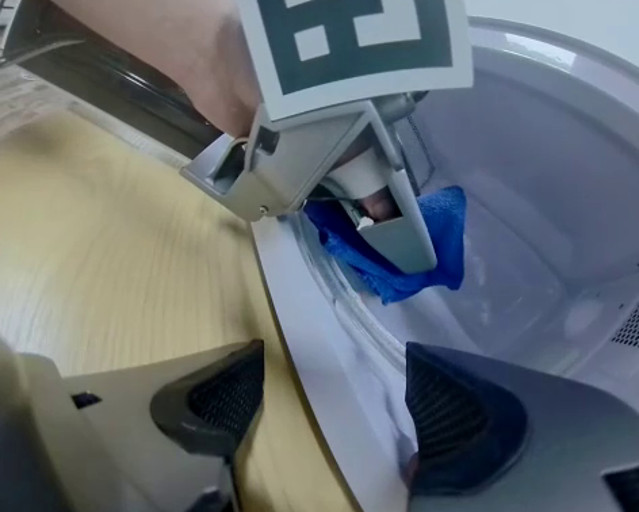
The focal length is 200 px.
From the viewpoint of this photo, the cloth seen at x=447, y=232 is 131 millimeters away.
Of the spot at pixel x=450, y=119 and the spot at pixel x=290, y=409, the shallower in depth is the spot at pixel x=290, y=409.
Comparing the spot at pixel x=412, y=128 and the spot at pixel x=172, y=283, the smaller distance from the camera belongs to the spot at pixel x=172, y=283.
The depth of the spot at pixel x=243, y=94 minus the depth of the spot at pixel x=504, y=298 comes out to -137 millimeters.
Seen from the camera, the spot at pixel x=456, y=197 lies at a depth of 125 millimeters.
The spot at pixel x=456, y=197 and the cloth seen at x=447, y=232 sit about 27 millimeters from each other.
